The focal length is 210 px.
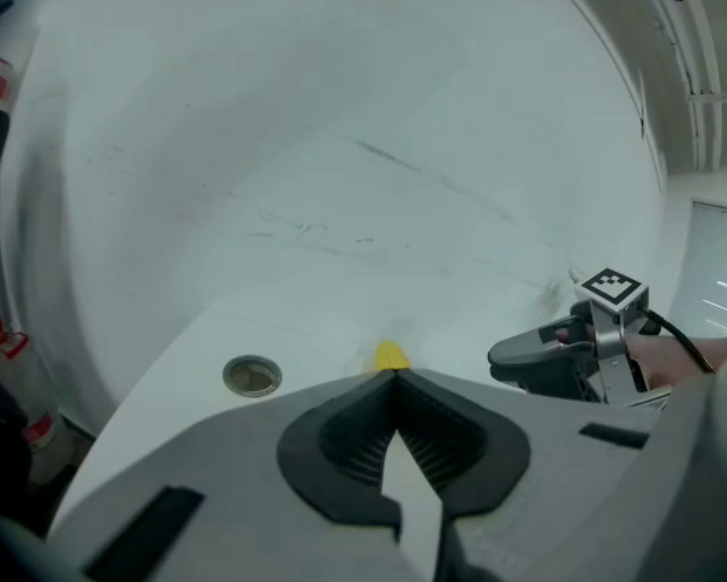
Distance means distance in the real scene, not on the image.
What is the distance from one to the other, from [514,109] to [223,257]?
60.7cm

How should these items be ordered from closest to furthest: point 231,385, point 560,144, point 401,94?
point 231,385, point 401,94, point 560,144

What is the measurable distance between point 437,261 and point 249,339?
1.077 ft

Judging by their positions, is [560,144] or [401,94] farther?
[560,144]

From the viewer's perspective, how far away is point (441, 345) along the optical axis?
42.6 centimetres

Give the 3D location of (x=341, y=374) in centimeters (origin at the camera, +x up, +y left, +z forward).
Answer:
(-11.5, 3.2, 28.3)

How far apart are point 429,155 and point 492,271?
0.878 ft

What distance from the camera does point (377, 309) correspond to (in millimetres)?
363

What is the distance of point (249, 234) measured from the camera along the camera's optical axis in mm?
282

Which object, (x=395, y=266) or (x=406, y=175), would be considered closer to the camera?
(x=406, y=175)

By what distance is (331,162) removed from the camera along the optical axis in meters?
0.265

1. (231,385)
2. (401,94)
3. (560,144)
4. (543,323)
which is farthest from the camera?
(543,323)

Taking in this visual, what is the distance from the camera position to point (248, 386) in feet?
0.701

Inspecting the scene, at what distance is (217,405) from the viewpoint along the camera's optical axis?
177 millimetres

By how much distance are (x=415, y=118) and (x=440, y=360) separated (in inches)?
17.23

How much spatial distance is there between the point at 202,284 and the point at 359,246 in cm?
25.7

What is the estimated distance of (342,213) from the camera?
29.6cm

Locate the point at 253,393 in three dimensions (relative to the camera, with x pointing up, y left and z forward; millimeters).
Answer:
(-112, 121, 209)

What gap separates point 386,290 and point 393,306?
0.035m

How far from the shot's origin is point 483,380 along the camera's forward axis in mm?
347

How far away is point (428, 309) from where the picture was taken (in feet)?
1.263

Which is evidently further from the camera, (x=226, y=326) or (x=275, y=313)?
(x=275, y=313)

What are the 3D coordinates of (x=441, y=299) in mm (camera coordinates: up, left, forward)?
(-19, -151, 384)
